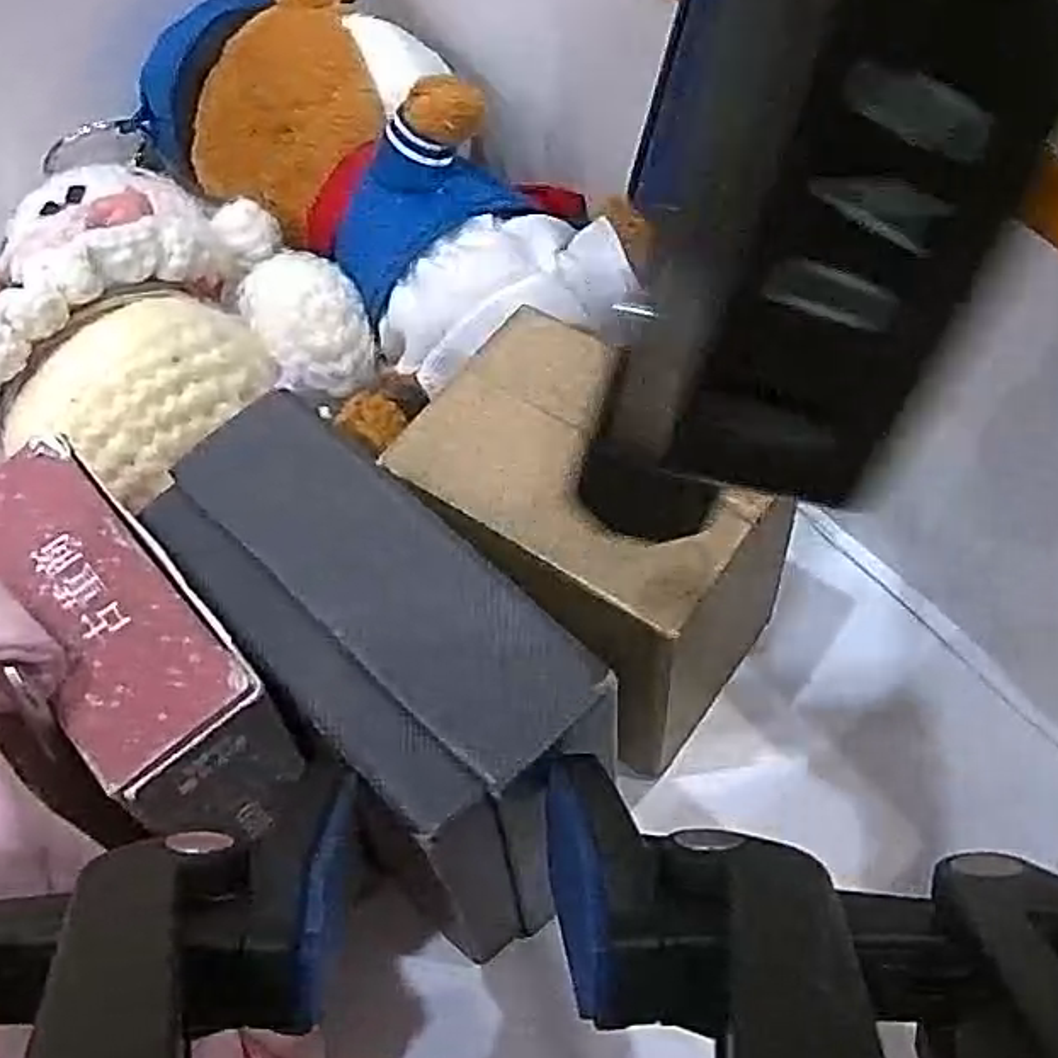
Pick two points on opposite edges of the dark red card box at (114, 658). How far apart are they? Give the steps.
Physical size ≈ 2.3 cm
Endpoints: (55, 705), (195, 596)
Size in the image = √((195 - 55)² + (705 - 596)²) = 177 px
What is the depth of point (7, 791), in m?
0.124
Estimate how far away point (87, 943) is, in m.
0.083
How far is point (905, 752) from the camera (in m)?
0.219
